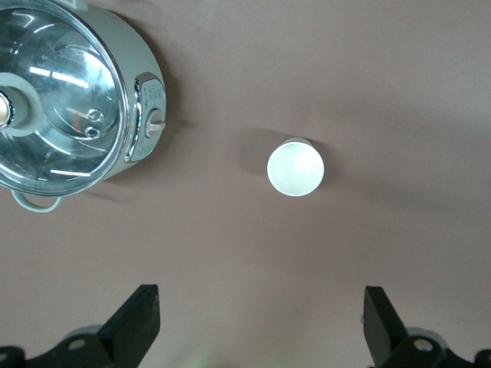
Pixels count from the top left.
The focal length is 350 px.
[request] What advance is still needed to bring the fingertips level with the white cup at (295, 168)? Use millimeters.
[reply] 320 millimeters
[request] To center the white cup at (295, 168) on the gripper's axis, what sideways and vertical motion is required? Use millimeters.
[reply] 26 millimeters to the right, 40 millimeters up
